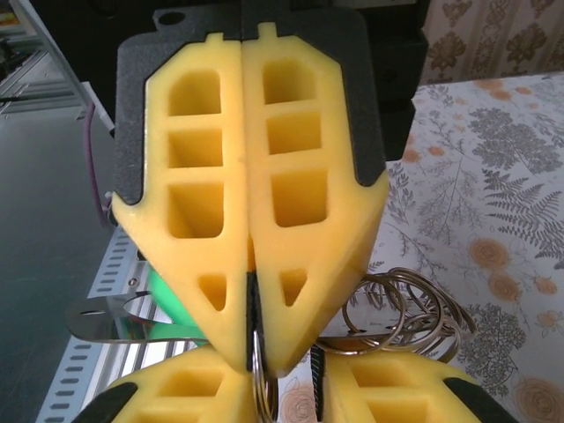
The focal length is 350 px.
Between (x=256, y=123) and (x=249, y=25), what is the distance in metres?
0.023

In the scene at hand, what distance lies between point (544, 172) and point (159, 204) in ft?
1.714

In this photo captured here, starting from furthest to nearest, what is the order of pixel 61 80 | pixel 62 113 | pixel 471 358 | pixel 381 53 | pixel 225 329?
pixel 61 80 > pixel 62 113 > pixel 471 358 > pixel 381 53 > pixel 225 329

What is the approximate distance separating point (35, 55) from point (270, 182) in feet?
3.714

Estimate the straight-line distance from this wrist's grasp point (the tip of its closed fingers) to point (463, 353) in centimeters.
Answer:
28.3

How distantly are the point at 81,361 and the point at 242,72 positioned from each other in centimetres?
38.3

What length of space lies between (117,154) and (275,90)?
3.4 cm

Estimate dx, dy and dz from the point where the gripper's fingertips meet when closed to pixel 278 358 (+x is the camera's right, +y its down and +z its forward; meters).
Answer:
(-0.002, -0.012, -0.038)

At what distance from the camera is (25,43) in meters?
0.917

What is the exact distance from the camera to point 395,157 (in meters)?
0.128

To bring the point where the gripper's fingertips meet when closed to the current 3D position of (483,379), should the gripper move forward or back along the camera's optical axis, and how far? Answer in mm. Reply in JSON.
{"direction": "forward", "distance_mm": 199}

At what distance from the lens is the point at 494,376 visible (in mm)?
293

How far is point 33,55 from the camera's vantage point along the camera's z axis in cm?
89.6

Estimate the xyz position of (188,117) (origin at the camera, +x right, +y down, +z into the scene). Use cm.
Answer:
(-1.8, -1.8, 6.6)

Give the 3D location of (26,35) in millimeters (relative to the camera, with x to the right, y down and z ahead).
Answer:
(-692, -471, 914)

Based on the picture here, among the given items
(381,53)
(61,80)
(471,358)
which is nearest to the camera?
(381,53)

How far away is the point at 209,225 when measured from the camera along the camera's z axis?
7.1 centimetres

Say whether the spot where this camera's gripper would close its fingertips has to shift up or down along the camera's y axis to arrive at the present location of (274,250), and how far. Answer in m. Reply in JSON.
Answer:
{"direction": "up", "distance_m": 0.029}

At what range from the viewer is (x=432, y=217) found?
41.3 cm

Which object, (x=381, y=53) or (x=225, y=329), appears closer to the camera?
(x=225, y=329)

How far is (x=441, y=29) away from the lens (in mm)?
611

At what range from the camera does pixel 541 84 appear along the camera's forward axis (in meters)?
0.568

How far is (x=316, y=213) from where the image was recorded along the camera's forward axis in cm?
7.1

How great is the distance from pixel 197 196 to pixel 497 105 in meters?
0.620

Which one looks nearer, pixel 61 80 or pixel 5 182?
pixel 5 182

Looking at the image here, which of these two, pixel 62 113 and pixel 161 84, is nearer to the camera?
pixel 161 84

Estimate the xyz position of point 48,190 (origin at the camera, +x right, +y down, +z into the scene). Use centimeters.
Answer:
(-36.6, -3.2, 52.9)
